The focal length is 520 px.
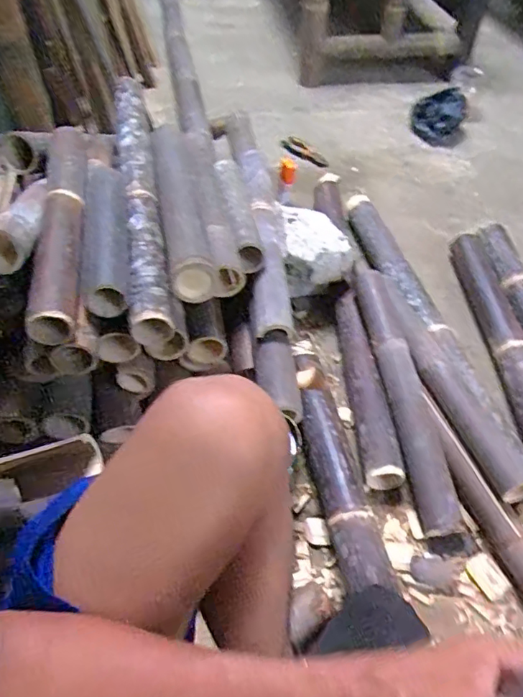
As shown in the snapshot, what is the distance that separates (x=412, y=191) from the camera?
1.386 meters

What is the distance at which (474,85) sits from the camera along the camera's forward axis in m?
1.615

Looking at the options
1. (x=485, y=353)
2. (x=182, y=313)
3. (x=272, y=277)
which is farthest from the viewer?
(x=485, y=353)

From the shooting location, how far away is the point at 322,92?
1.646 m

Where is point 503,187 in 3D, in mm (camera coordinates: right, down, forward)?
(638, -424, 1383)

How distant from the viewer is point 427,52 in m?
1.602

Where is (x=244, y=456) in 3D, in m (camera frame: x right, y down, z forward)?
(-0.012, 0.079, 0.382)

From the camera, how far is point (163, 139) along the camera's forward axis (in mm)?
1069

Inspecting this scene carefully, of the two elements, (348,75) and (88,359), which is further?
(348,75)

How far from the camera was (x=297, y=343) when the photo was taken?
103.8cm

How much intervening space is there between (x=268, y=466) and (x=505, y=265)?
0.926 meters

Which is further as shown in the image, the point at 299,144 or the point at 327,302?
the point at 299,144

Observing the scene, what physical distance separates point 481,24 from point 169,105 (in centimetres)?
108.9

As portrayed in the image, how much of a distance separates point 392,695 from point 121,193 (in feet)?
2.942

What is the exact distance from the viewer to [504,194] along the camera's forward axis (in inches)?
54.09

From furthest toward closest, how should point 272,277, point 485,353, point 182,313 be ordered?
point 485,353 > point 272,277 > point 182,313

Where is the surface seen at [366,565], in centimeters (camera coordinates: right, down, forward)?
(13.7, 28.3, 68.1)

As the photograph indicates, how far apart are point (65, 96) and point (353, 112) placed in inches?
34.60

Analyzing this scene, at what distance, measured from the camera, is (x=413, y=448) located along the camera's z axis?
82.1 centimetres

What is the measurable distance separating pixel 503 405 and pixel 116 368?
0.643m

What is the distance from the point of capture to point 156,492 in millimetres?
392

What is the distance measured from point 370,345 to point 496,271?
36.4cm

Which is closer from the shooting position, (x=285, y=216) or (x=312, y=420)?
(x=312, y=420)
